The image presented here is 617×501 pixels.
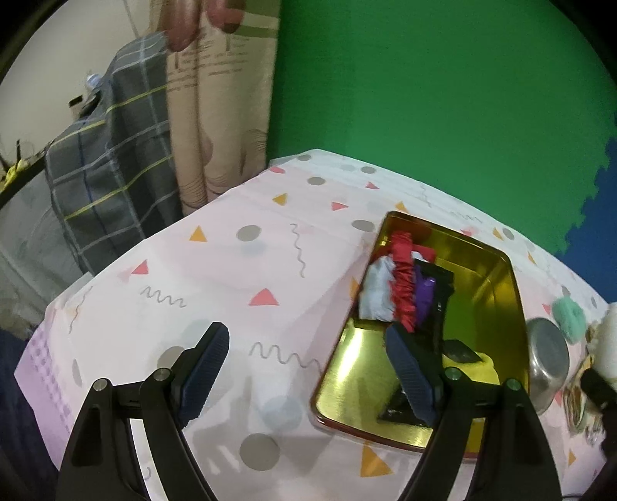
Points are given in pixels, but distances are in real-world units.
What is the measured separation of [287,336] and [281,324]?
13mm

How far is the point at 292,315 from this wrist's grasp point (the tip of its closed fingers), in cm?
8.7

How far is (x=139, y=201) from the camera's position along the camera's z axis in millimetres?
513

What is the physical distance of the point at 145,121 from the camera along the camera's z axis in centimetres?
45.1

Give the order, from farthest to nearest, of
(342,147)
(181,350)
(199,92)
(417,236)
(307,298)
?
1. (342,147)
2. (199,92)
3. (417,236)
4. (307,298)
5. (181,350)

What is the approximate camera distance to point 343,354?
0.190 m

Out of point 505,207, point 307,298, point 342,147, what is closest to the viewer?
point 307,298

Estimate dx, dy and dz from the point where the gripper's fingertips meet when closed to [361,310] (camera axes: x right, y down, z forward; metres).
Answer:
(0.049, 0.008, 0.076)

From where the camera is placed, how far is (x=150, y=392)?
5.8 centimetres

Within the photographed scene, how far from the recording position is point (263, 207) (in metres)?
0.340

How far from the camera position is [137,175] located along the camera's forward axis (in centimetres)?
49.4

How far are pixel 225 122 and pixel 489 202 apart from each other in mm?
526

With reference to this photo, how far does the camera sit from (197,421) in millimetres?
142

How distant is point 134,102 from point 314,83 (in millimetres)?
475

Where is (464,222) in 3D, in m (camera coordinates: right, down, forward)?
(0.272, -0.068, 0.342)

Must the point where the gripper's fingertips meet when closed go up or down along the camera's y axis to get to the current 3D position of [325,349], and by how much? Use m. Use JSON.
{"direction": "down", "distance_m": 0.040}

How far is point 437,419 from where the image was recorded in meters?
0.056

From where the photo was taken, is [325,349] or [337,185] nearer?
[325,349]

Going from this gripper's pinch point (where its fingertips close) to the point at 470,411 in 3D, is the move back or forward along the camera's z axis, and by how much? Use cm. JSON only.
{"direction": "back", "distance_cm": 8.1}

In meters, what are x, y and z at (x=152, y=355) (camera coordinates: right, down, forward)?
(-0.143, 0.087, 0.175)

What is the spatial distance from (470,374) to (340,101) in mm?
534

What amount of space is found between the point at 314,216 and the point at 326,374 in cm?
23.4

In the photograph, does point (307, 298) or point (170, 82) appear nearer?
point (307, 298)

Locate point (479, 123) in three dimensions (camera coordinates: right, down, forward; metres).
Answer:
(0.314, -0.253, 0.292)

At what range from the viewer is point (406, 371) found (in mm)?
84

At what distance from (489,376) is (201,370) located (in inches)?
8.18

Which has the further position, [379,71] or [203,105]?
[379,71]
